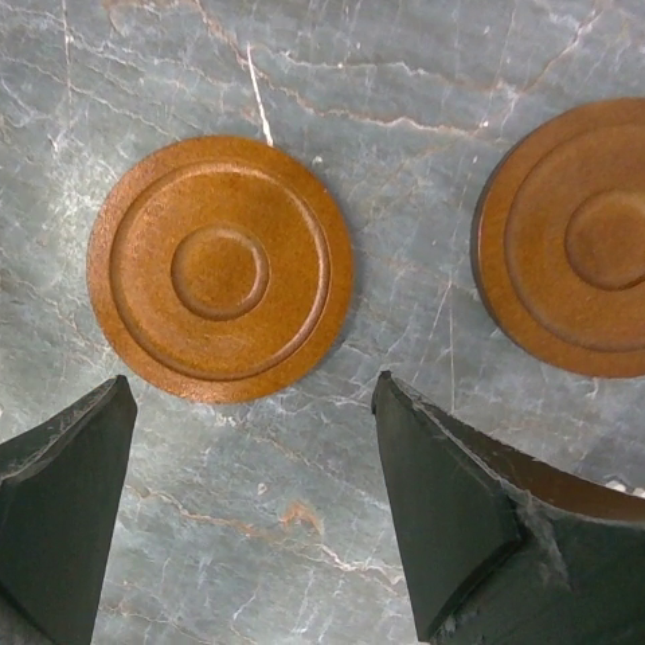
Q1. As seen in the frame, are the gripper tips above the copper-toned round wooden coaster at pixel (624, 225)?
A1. No.

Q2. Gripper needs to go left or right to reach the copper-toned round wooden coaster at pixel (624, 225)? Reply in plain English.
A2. Hmm, right.

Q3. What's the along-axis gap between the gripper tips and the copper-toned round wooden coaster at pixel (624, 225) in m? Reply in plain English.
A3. Around 0.10 m to go.

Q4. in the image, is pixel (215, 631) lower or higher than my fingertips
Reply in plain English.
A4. Pixel (215, 631) is lower in the image.

